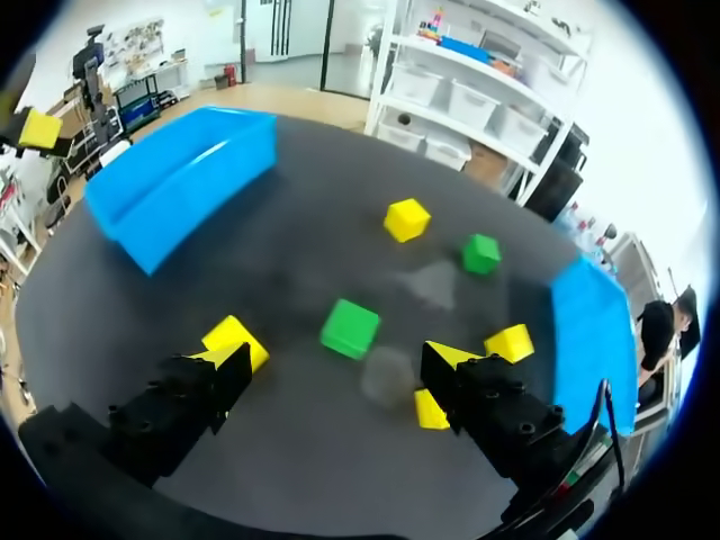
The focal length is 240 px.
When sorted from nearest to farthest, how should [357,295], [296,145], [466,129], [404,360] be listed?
[404,360] → [357,295] → [296,145] → [466,129]

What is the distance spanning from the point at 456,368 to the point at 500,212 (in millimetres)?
330

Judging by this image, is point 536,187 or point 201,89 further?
point 201,89

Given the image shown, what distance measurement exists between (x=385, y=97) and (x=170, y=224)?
1401 mm

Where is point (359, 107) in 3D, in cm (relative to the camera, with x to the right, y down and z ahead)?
(15.9, -182.6, 236.4)

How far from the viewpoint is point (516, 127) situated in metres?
0.916

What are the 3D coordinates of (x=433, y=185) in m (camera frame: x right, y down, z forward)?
(0.127, -0.112, 0.315)

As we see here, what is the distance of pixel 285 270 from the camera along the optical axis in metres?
0.205

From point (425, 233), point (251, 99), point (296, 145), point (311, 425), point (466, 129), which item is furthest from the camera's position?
point (251, 99)

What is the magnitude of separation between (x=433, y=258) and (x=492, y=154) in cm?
149.6

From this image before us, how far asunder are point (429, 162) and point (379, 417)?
368 mm

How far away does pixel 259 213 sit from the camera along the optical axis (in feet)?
0.789

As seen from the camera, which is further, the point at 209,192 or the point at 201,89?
the point at 201,89

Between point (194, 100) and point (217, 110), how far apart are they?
385.0 centimetres

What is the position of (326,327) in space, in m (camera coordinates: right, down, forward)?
(-0.012, 0.043, 0.151)

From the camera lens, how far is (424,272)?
0.729 ft

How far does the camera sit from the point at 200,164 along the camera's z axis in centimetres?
18.2

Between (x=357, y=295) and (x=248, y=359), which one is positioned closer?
(x=248, y=359)

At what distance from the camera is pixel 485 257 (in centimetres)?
21.1

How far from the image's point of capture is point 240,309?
0.178 m

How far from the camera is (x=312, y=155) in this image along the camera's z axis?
0.318 metres

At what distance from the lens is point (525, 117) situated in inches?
33.21

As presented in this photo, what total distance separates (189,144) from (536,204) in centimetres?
184.8
